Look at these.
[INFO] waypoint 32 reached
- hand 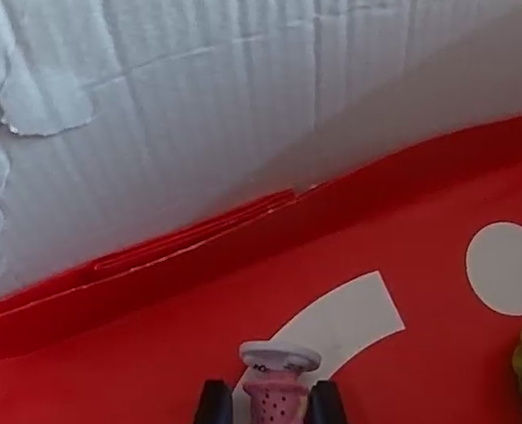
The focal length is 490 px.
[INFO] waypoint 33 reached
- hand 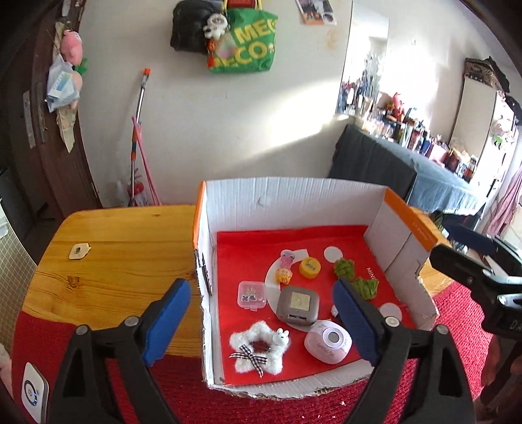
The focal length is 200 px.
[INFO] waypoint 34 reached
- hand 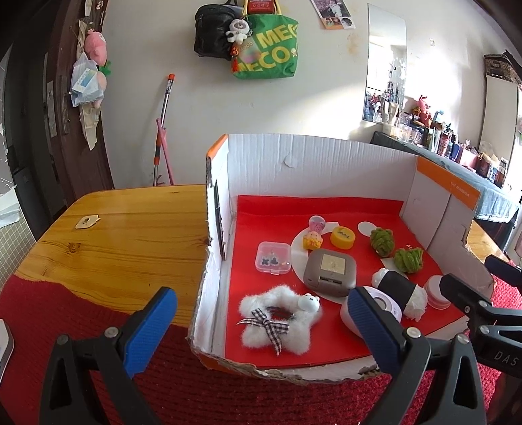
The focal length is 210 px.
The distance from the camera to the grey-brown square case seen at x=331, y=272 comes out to 16.7 centimeters.
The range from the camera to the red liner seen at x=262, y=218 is 26.5 centimeters.
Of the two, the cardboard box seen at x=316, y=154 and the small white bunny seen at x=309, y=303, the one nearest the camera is the small white bunny.
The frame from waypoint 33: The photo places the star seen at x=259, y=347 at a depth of 18.6 centimeters.
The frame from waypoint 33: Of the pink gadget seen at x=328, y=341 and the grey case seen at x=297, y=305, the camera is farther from the grey case.
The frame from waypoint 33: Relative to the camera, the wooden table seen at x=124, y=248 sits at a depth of 28.1 centimeters.
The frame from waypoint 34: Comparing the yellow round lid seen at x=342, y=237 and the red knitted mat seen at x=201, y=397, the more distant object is the yellow round lid.
